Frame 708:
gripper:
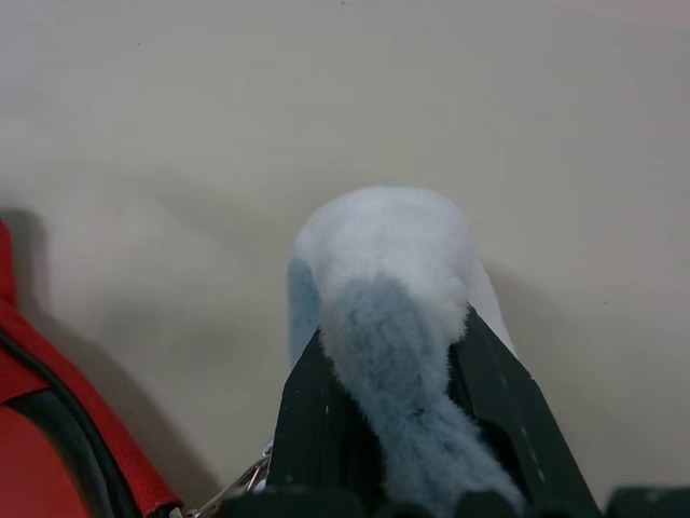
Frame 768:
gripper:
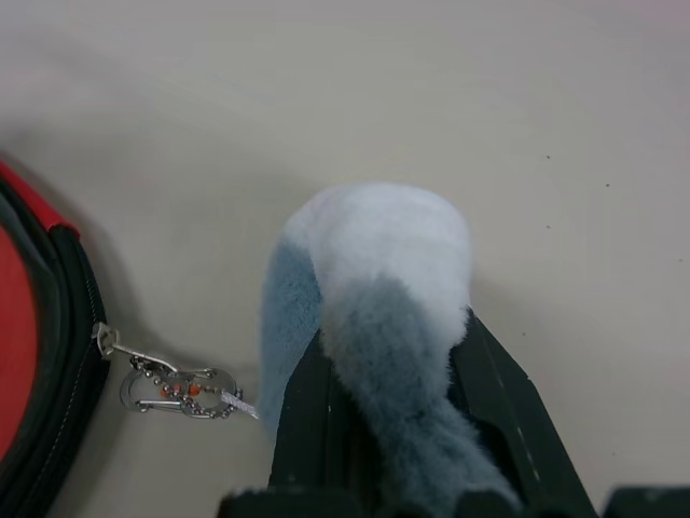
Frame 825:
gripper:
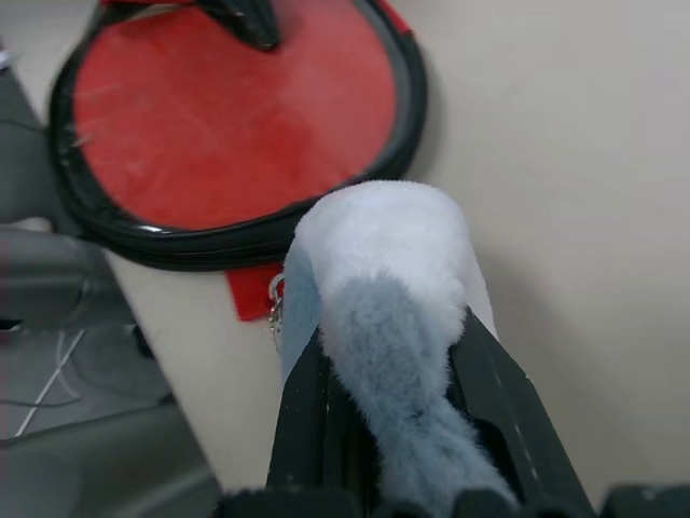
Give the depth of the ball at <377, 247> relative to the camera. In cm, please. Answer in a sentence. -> From the viewpoint of this photo, the ball at <377, 247> is 7.3 centimetres away.
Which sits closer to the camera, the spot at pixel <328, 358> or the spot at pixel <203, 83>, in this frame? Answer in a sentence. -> Between the spot at pixel <328, 358> and the spot at pixel <203, 83>, the lens is nearest to the spot at pixel <328, 358>.
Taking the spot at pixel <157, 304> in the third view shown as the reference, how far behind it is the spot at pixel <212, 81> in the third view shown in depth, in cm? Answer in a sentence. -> Measured from the camera, the spot at pixel <212, 81> in the third view shown sits behind the spot at pixel <157, 304> in the third view shown by 3.5 centimetres.
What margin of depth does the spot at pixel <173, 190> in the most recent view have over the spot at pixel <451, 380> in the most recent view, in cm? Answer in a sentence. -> The front-to-back separation from the spot at pixel <451, 380> in the most recent view back to the spot at pixel <173, 190> in the most recent view is 10.9 centimetres.
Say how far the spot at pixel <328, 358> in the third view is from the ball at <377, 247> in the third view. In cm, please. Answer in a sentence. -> distance from the spot at pixel <328, 358> in the third view to the ball at <377, 247> in the third view is roughly 2.0 centimetres
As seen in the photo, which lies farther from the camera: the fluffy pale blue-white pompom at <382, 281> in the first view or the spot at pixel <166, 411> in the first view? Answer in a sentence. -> Of the fluffy pale blue-white pompom at <382, 281> in the first view and the spot at pixel <166, 411> in the first view, the camera is farther from the spot at pixel <166, 411> in the first view.
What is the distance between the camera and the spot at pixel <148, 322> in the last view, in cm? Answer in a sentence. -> Relative to the camera, the spot at pixel <148, 322> in the last view sits at a depth of 16.0 centimetres.
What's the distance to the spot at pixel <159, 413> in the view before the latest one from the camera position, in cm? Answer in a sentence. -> The image puts the spot at pixel <159, 413> in the view before the latest one at a depth of 12.5 centimetres.
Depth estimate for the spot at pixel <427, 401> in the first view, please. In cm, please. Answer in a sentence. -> The camera sees the spot at pixel <427, 401> in the first view at a depth of 6.0 centimetres.
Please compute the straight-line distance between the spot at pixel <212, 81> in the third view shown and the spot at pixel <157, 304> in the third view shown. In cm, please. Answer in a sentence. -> In the real scene, the spot at pixel <212, 81> in the third view shown and the spot at pixel <157, 304> in the third view shown are separated by 10.7 centimetres, point to point.
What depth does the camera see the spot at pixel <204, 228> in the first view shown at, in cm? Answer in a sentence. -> The spot at pixel <204, 228> in the first view shown sits 17.6 centimetres from the camera.
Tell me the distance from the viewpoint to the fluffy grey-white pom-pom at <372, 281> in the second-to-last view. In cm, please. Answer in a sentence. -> The estimated depth of the fluffy grey-white pom-pom at <372, 281> in the second-to-last view from the camera is 6.7 centimetres.
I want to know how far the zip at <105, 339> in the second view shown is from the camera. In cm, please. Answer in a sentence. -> From the lens, the zip at <105, 339> in the second view shown is about 13.2 centimetres away.
